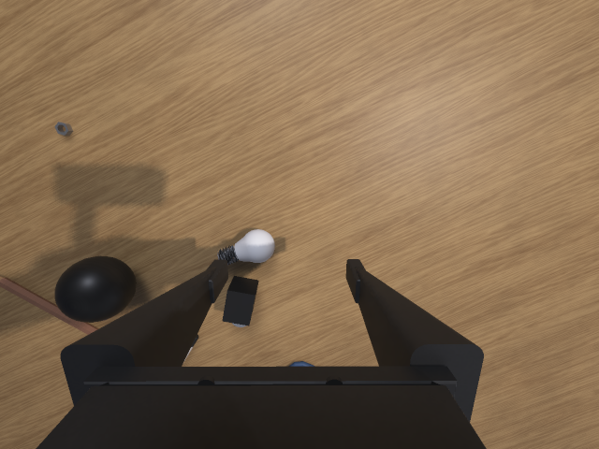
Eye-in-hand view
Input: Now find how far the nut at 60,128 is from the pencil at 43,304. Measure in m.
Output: 0.171
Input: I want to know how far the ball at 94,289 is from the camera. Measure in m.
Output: 0.207
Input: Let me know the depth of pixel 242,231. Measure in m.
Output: 0.250
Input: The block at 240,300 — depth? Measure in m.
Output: 0.237
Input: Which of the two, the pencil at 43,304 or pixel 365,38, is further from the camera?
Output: pencil at 43,304
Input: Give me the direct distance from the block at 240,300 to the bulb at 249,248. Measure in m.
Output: 0.052
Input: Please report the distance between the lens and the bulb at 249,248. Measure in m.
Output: 0.224
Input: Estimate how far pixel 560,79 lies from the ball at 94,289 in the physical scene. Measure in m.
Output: 0.424
